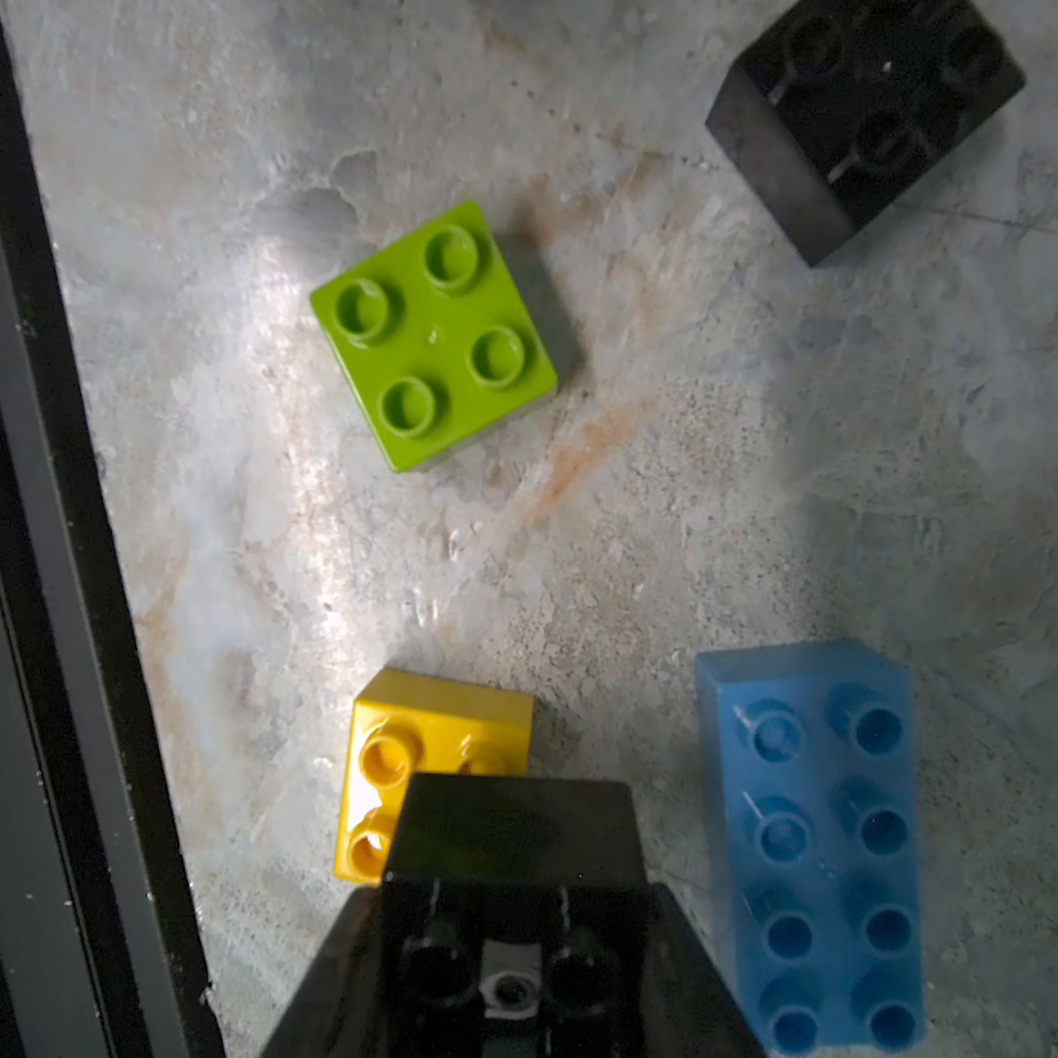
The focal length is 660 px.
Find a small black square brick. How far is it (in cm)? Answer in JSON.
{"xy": [882, 71], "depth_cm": 9.8}
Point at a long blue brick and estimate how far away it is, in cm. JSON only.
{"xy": [804, 711], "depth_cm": 10.9}
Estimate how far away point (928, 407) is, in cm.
11.9
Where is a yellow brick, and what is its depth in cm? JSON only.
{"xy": [427, 724], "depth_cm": 11.6}
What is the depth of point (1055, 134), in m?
0.11
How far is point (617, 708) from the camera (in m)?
0.13
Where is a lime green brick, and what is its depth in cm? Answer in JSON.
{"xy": [440, 350], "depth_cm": 10.5}
